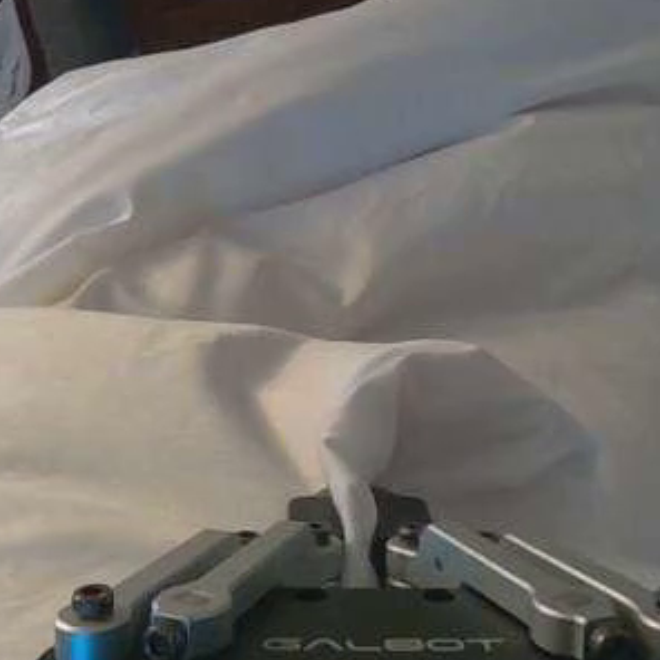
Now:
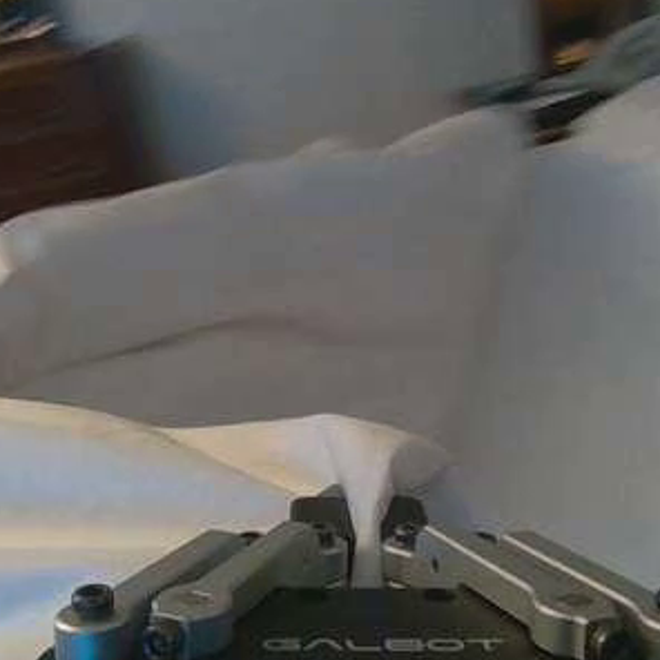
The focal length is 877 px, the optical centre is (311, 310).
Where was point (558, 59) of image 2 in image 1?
out of view
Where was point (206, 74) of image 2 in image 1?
out of view
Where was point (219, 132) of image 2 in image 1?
out of view
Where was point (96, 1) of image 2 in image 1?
out of view
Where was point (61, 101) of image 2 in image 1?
out of view
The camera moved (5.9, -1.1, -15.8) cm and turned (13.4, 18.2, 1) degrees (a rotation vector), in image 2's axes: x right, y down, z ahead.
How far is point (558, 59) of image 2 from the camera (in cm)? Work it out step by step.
Match in image 1: out of view, so can't triangulate
Estimated depth ≈ 219.0 cm
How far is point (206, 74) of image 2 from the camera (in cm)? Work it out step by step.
Match in image 1: out of view, so can't triangulate
Estimated depth ≈ 337.4 cm
